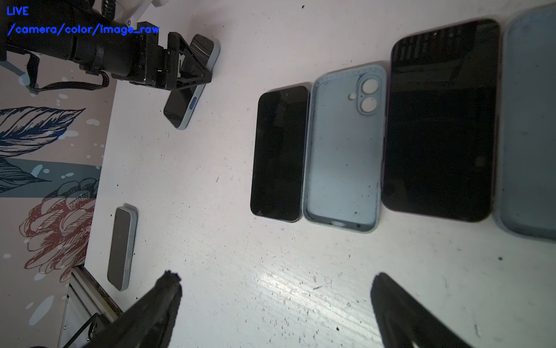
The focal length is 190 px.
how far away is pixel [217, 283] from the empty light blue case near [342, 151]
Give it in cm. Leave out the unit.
24
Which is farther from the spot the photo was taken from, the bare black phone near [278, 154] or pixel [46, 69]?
pixel [46, 69]
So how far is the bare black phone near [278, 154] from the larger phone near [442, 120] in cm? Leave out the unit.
15
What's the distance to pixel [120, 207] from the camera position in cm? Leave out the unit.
41
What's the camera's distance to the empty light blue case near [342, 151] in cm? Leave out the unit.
20
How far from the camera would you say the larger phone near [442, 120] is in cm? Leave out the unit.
16
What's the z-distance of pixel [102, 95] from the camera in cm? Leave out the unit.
55
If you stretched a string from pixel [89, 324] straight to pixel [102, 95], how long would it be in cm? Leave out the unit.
53
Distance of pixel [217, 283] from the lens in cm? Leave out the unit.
27
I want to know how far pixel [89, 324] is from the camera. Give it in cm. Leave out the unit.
41
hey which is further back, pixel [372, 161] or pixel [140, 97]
pixel [140, 97]
